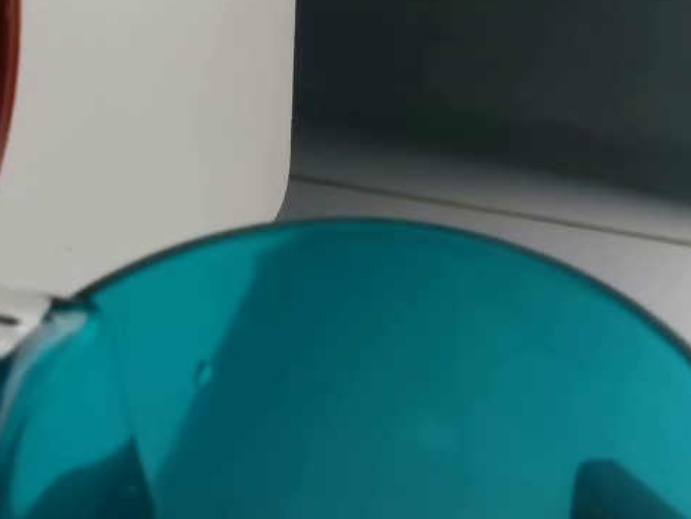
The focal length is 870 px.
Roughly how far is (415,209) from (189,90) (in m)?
0.333

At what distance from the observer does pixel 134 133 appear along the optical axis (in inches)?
13.34

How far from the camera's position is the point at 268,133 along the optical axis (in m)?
0.543

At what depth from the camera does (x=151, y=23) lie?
33.7 cm

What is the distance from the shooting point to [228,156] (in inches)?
18.36

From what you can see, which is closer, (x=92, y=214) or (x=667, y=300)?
(x=92, y=214)

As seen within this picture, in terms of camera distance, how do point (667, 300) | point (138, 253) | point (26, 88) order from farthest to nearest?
1. point (667, 300)
2. point (138, 253)
3. point (26, 88)

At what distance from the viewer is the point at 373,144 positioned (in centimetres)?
74.2

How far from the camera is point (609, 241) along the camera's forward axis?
659 millimetres

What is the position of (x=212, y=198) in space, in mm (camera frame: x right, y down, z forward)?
(-69, -32, 451)

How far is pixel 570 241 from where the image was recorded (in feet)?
2.168

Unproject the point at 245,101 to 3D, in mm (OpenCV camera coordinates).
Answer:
(-55, -87, 481)

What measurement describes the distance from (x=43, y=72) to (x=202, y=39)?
14.1 cm

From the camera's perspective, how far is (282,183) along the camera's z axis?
60.6 cm

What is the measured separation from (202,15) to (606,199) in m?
0.398

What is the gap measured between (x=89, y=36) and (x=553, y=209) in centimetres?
46.1

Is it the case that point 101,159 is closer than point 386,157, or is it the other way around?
point 101,159
